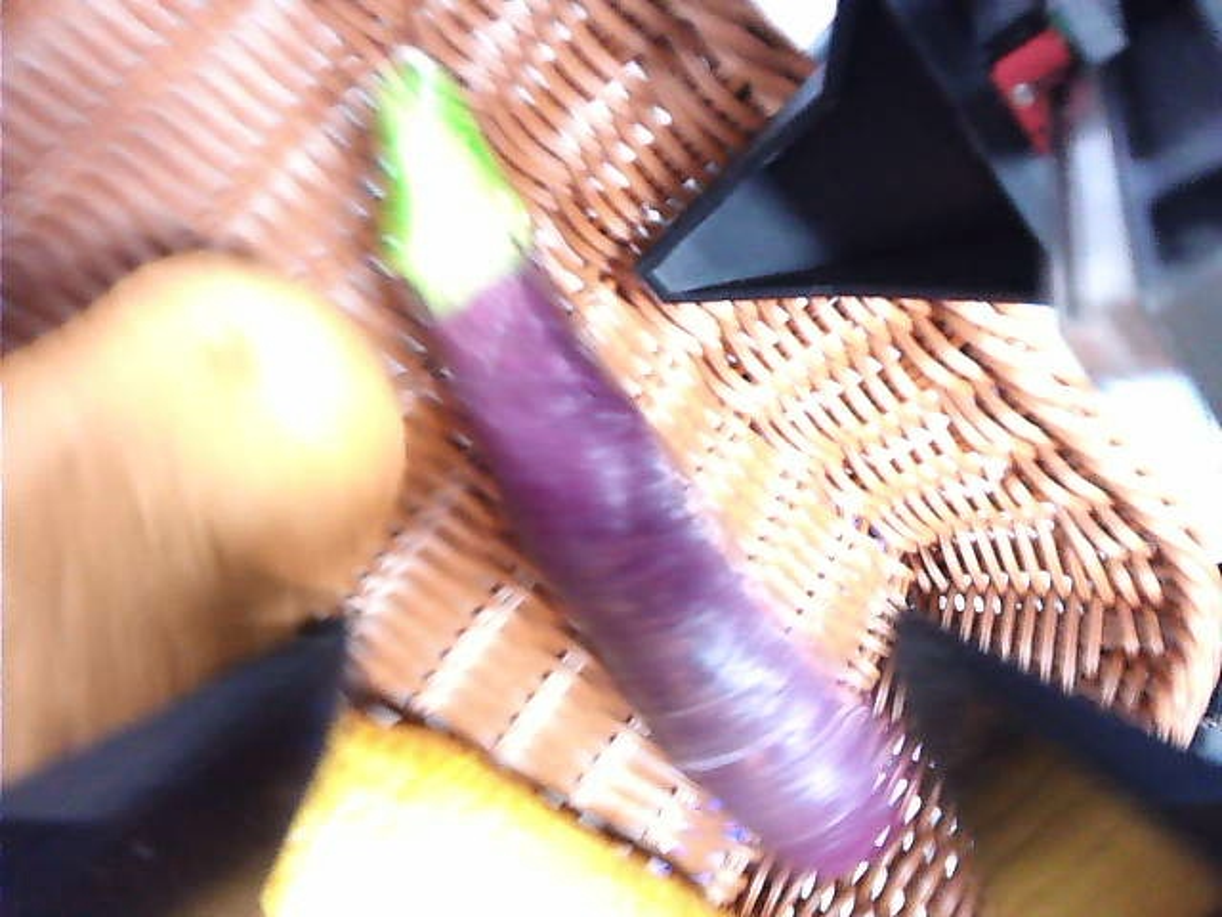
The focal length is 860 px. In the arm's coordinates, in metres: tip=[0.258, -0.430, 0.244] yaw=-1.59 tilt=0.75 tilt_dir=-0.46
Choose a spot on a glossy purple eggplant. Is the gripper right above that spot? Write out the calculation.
Glossy purple eggplant: at (650, 575)
Spot straight below the gripper: (548, 656)
Offset right in the image ≈ 0.022 m
Offset up in the image ≈ 0.016 m
Image right, in the arm's axes = (cos(yaw), sin(yaw)) = (cos(-1.59), sin(-1.59)) = (-0.019, -1.000)
Image up, in the arm's axes = (-sin(yaw), cos(yaw)) = (1.000, -0.019)
Move = offset right × image right + offset up × image up = 0.022 × (-0.019, -1.000) + 0.016 × (1.000, -0.019) = (0.016, -0.022) m
New position = tip + move = (0.258, -0.430) + (0.016, -0.022) = (0.274, -0.452) m
Distance to move = √(0.016² + (-0.022)²) = 0.027 m
Lined up (within 0.02 m)? 0.027 ≥ 0.02, so no
